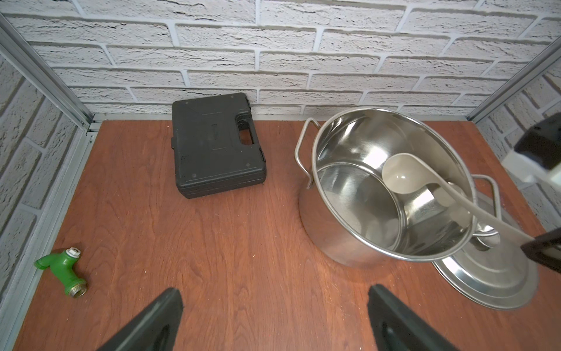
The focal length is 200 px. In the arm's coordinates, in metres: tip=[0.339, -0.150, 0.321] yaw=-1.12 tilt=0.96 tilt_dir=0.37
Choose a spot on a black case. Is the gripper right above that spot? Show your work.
Black case: at (219, 165)
Spot straight below the gripper: (257, 292)
Offset right in the image ≈ -0.091 m
Offset up in the image ≈ 0.221 m
Image right, in the arm's axes = (cos(yaw), sin(yaw)) = (cos(-1.12), sin(-1.12)) = (0.436, -0.900)
Image up, in the arm's axes = (-sin(yaw), cos(yaw)) = (0.900, 0.436)
Move = offset right × image right + offset up × image up = -0.091 × (0.436, -0.900) + 0.221 × (0.900, 0.436) = (0.159, 0.178) m
Target = tip + move = (0.339, -0.150) + (0.159, 0.178) = (0.498, 0.028) m
Distance to move = √(0.159² + 0.178²) = 0.239 m
Lined up (within 0.02 m)? 0.239 ≥ 0.02, so no
